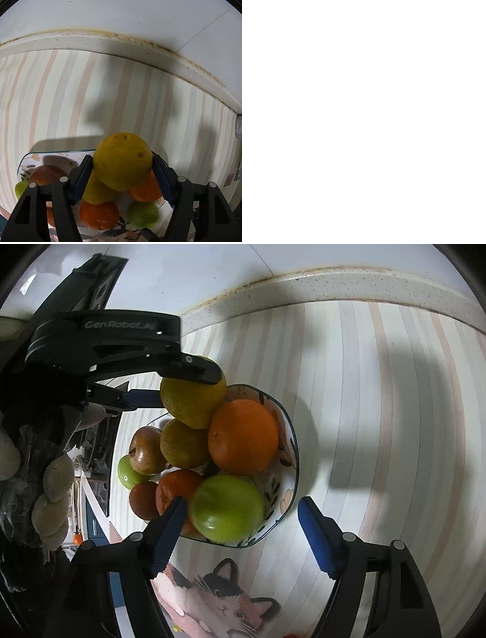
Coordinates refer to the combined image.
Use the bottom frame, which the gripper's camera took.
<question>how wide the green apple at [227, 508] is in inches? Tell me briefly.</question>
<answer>Maybe 2.3 in.</answer>
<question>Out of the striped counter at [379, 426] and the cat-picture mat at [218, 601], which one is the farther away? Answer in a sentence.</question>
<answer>My answer is the cat-picture mat.</answer>
